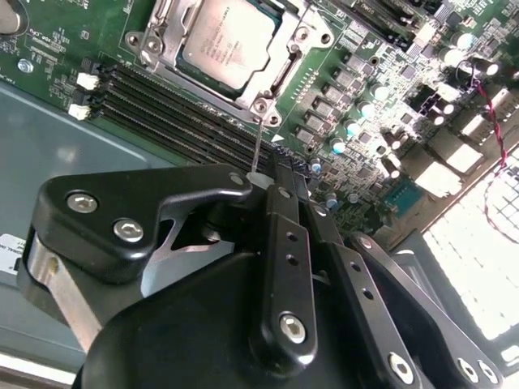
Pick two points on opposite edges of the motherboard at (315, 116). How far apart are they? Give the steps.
True span ≈ 25.8 cm
Edges: (71, 116), (509, 116)
Span in pixels = 509 - 71 = 438 px
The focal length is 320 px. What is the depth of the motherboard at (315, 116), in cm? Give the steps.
Distance from the camera = focal length · true span / span in pixels = 320 · 25.8 / 438 = 18.8 cm
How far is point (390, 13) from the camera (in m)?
0.169
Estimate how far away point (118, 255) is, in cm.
6.6
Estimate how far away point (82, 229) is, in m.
0.066
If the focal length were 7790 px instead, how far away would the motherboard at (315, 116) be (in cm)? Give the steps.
Distance from the camera = focal length · true span / span in pixels = 7790 · 25.8 / 438 = 458.9 cm
